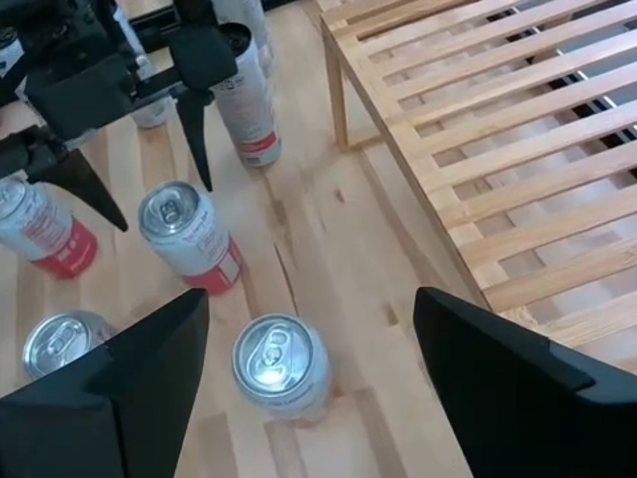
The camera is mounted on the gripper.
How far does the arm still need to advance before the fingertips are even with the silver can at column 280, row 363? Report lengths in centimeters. Roughly 13.6 cm.
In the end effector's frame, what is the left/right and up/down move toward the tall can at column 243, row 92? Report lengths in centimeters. Left 4.7 cm, up 4.0 cm.
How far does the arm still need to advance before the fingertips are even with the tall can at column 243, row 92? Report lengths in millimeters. Roughly 339 mm.
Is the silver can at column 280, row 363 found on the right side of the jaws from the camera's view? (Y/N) N.
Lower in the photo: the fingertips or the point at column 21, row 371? The point at column 21, row 371.
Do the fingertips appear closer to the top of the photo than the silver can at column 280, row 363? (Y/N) Y.
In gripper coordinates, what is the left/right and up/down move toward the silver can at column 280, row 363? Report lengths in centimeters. Left 1.1 cm, down 11.8 cm.
